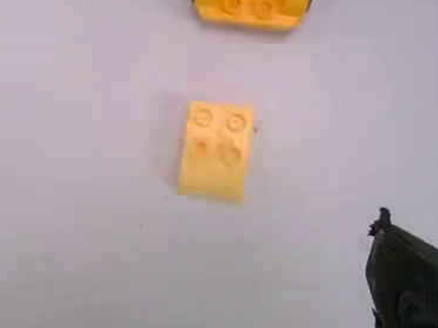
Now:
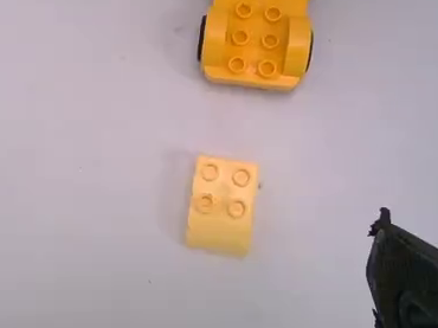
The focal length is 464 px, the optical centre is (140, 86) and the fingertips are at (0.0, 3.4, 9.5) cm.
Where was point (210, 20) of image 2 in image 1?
out of view
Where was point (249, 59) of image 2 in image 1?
out of view
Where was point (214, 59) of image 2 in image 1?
out of view
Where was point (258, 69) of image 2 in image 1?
[256, 8]
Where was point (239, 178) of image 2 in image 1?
[234, 123]
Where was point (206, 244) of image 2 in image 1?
[200, 191]
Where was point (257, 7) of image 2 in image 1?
out of view
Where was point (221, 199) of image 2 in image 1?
[215, 146]
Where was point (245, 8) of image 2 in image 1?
out of view
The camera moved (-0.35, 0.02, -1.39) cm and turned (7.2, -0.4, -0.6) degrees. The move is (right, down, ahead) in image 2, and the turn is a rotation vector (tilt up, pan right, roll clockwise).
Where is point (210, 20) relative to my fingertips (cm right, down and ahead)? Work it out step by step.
Same point in image 1: out of view, so can't triangulate
Estimated depth ≈ 24.8 cm
Right of the camera = (x − centre x) × depth ÷ focal length = (210 − 140) × 24.8 ÷ 464 = 3.7 cm
Down from the camera = (y − centre y) × depth ÷ focal length = (20 − 86) × 24.8 ÷ 464 = -3.5 cm
From the fingertips = (right, down, depth) − fingertips = (3.7, -3.5, 24.8) − (0.0, 3.4, 9.5) = (3.7, -6.9, 15.3) cm
Between the fingers? no
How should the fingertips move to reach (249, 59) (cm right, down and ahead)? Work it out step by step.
Same point in image 1: out of view, so can't triangulate
Estimated depth ≈ 25.0 cm
Right of the camera = (x − centre x) × depth ÷ focal length = (249 − 140) × 25.0 ÷ 464 = 5.9 cm
Down from the camera = (y − centre y) × depth ÷ focal length = (59 − 86) × 25.0 ÷ 464 = -1.5 cm
From the fingertips = (right, down, depth) − fingertips = (5.9, -1.5, 25.0) − (0.0, 3.4, 9.5) = (5.9, -4.9, 15.5) cm
Between the fingers? no
